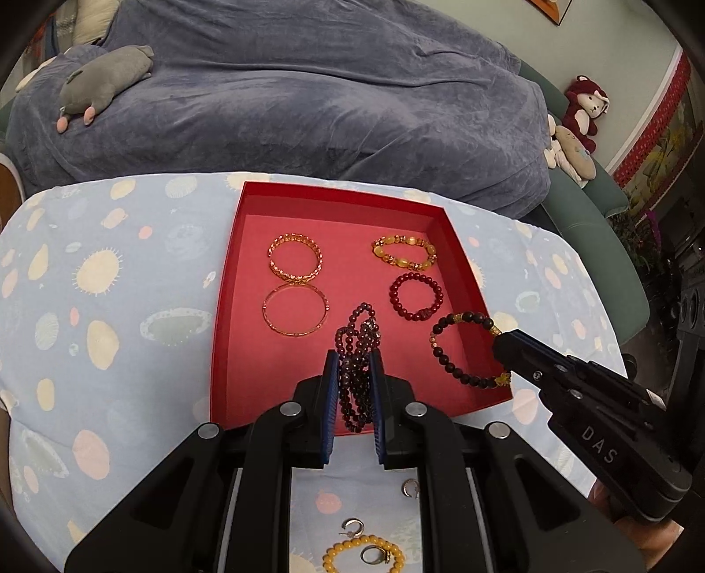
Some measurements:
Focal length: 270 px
Please determine whether the shallow red tray at x=247, y=281 is closer to the camera than the point at x=526, y=237. (Y/N)
Y
Determine whether the point at x=190, y=103 is positioned at a distance of less than 40 inches from the camera. (Y/N)
Y
Where along the depth axis is the point at x=460, y=93, counting from the camera? [inches]
34.7 inches
